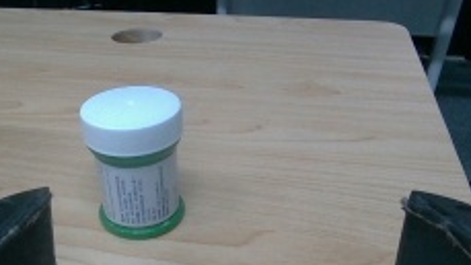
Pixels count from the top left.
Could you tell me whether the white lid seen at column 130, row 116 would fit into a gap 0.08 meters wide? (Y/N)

Y

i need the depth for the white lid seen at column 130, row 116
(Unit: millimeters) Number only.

168

